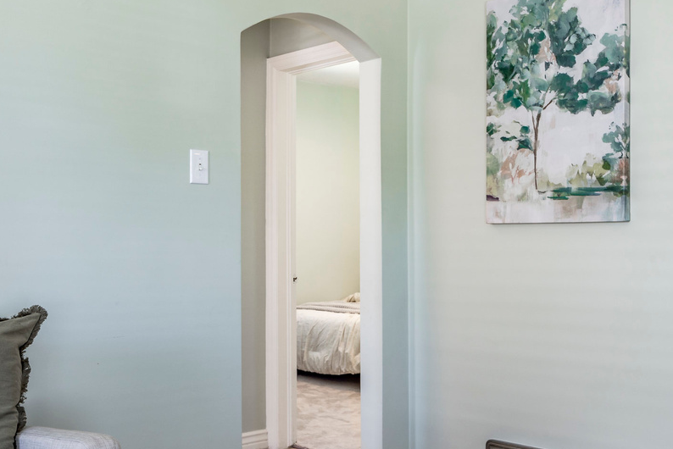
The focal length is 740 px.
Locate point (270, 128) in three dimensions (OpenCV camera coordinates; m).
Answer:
(-0.35, -0.51, 3.94)

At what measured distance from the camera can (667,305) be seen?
2.59 metres

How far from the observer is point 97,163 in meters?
2.37

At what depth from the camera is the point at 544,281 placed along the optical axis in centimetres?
291

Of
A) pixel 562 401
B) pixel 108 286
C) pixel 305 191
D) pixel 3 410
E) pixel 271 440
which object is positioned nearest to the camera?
pixel 3 410

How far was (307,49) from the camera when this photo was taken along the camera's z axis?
384 centimetres

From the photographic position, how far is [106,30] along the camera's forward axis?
7.87 feet

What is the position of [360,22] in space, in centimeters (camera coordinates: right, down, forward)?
(10, -86, 318)

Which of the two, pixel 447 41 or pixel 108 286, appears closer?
pixel 108 286

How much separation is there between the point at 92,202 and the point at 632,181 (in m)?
1.86

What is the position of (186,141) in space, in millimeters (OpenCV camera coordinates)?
(-520, -290, 2587)

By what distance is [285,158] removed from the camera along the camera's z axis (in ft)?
13.1

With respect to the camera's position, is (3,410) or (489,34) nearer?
(3,410)

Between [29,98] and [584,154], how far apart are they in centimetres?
192

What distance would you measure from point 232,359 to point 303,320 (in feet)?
10.3

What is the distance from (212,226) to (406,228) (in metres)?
1.02

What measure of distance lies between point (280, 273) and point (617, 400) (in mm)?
1852

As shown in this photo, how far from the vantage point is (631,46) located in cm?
268

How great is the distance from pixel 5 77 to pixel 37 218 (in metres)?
0.42

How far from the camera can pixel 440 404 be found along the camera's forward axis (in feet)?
10.6

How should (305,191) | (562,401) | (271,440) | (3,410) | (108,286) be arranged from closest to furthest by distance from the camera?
(3,410) < (108,286) < (562,401) < (271,440) < (305,191)

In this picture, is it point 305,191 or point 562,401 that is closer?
point 562,401

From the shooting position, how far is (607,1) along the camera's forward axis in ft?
8.93
